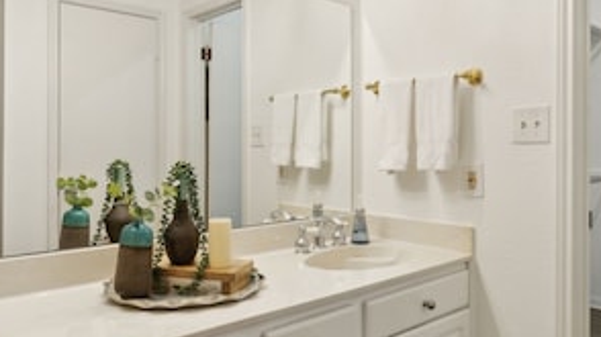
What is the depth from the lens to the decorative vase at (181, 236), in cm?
144.1
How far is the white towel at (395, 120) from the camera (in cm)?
208.2
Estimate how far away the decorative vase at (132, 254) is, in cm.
131.2
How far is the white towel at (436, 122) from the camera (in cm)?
194.2
